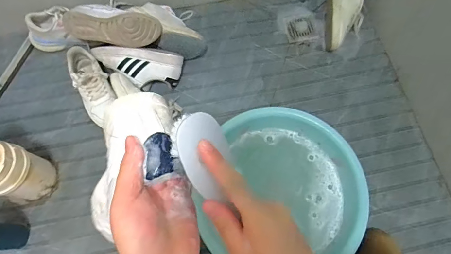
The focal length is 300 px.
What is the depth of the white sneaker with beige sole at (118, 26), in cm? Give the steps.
Edge pixels: (62, 17), (161, 33)
Physical size ≈ 27.7 cm
Apparent size = sqrt((161 - 62)^2 + (33 - 17)^2) = 100 px
Depth = focal length * physical size / apparent size = 300 * 27.7 / 100 = 83.1 cm
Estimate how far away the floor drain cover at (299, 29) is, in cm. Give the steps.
Edge pixels: (285, 31), (315, 26)
Physical size ≈ 9.8 cm
Apparent size = sqrt((315 - 285)^2 + (31 - 26)^2) = 30 px
Depth = focal length * physical size / apparent size = 300 * 9.8 / 30 = 98.0 cm
